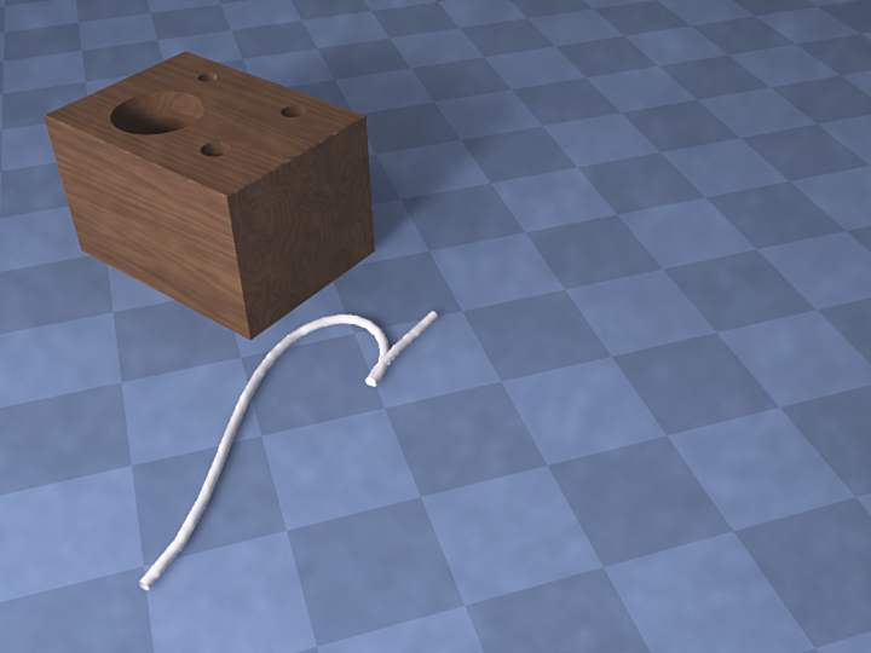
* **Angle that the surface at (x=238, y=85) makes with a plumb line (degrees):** 90
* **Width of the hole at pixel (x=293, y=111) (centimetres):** 1.0
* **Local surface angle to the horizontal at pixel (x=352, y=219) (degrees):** 90
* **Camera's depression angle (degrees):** 39
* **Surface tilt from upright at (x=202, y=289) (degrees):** 0
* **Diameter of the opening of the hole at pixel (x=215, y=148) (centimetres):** 1.2
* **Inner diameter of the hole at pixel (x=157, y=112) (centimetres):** 3.7
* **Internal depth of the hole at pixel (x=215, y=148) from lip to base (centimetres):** 0.6
